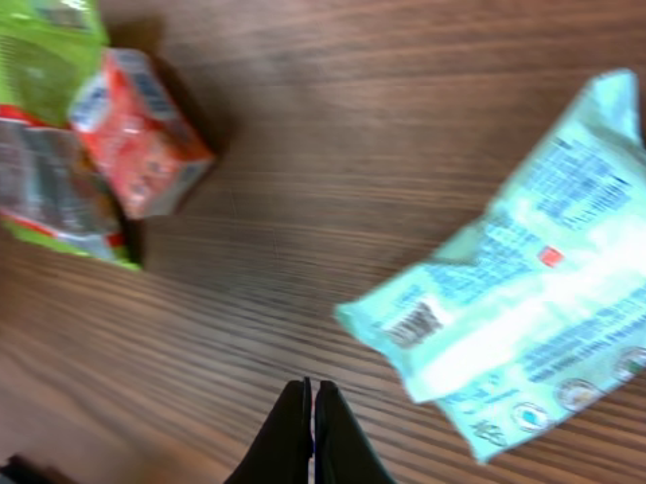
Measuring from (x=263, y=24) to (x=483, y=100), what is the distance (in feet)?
0.35

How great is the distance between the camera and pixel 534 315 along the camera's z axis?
139 mm

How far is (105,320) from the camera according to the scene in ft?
1.00

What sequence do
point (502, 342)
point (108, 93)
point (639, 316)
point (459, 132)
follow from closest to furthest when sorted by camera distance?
point (639, 316)
point (502, 342)
point (459, 132)
point (108, 93)

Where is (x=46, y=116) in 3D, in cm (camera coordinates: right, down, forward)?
(-14.8, -6.7, 22.8)

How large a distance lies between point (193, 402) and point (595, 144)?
25.8 centimetres

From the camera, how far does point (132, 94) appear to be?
0.21 m

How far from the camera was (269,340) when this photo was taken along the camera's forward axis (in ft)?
0.77

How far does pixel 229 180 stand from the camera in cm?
22.6

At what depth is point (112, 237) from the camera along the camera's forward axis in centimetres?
25.8

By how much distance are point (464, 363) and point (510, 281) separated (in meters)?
0.03

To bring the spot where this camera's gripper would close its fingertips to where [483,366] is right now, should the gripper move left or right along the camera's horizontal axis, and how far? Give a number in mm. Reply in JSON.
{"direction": "right", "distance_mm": 57}

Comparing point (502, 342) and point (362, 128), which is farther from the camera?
point (362, 128)

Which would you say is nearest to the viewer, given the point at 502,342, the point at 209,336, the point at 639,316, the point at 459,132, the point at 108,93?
the point at 639,316

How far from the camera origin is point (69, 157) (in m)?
0.24

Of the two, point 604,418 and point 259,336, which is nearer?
point 604,418

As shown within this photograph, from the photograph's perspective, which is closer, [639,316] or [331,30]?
[639,316]

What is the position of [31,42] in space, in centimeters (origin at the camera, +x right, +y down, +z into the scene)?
(-15.3, -10.5, 22.3)

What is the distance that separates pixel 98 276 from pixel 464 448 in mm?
251

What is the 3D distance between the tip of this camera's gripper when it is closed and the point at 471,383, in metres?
0.08

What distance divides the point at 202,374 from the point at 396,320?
15.1 cm

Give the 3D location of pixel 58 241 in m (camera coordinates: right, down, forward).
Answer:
(-0.179, 0.000, 0.289)

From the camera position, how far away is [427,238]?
18.3 cm

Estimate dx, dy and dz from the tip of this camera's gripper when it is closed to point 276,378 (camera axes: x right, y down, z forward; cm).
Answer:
(-2.3, 4.0, 14.4)

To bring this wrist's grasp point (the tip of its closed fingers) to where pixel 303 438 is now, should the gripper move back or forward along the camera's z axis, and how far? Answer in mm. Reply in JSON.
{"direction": "back", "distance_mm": 27}

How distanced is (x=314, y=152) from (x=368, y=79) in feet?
0.13

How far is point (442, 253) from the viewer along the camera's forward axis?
6.54 inches
